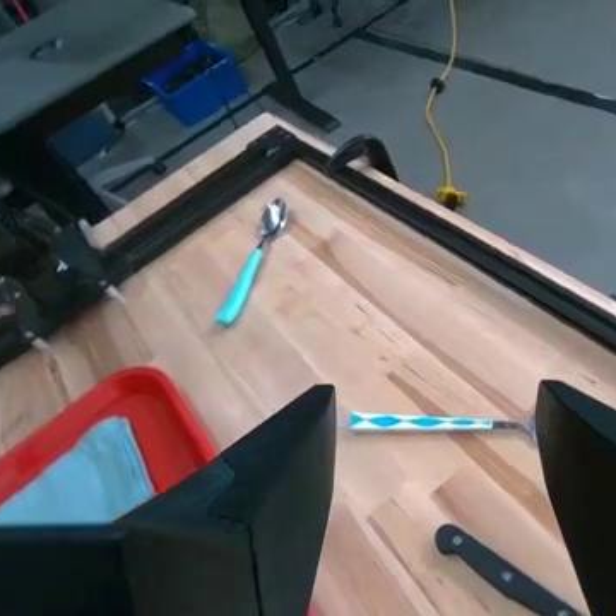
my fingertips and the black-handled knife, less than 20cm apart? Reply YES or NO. NO
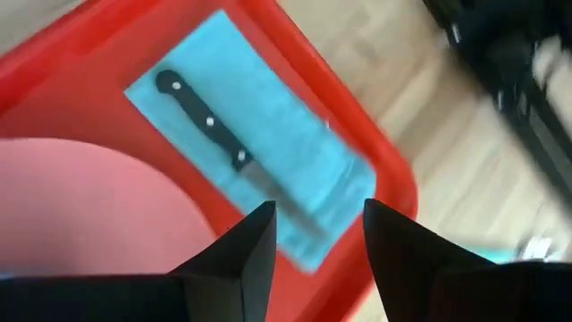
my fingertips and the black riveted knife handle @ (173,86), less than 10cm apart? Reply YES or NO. NO
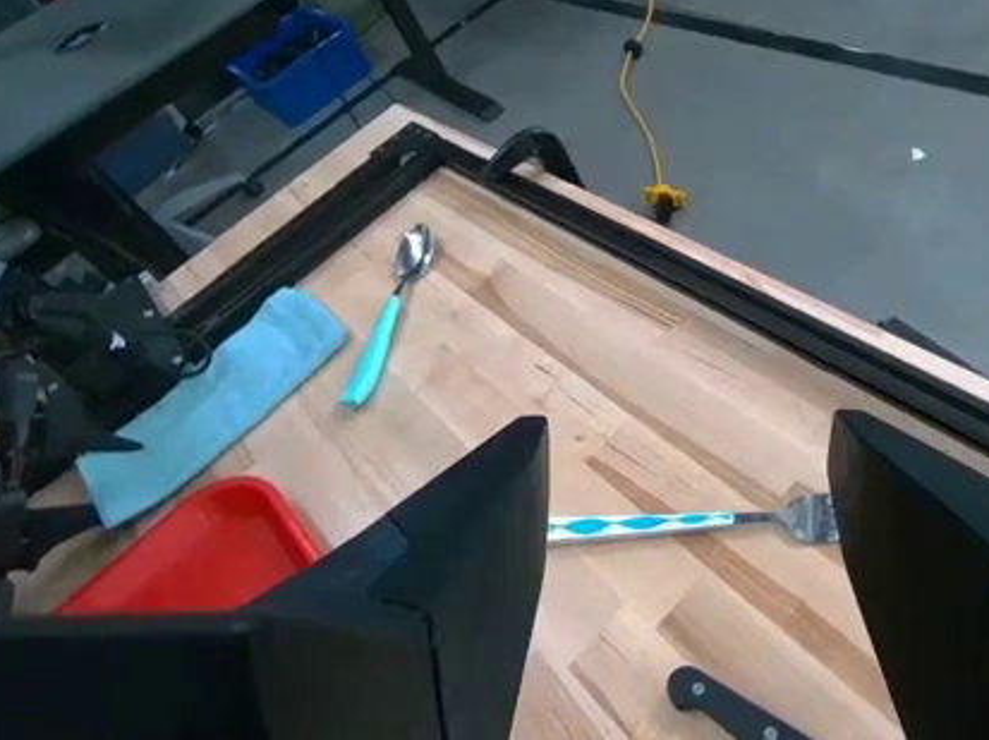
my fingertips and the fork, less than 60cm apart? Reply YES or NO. YES
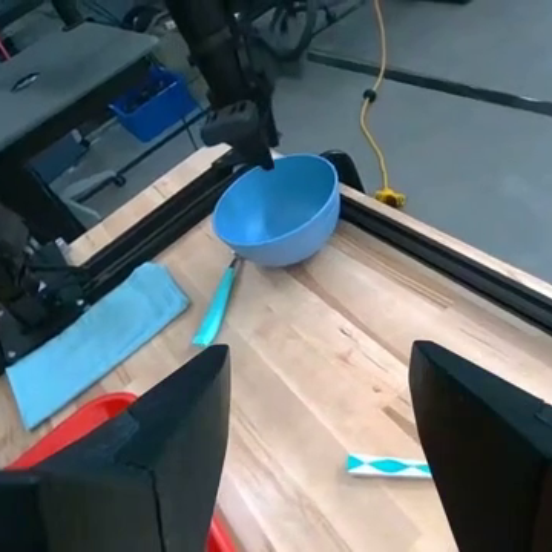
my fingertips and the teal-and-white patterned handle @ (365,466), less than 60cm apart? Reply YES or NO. YES
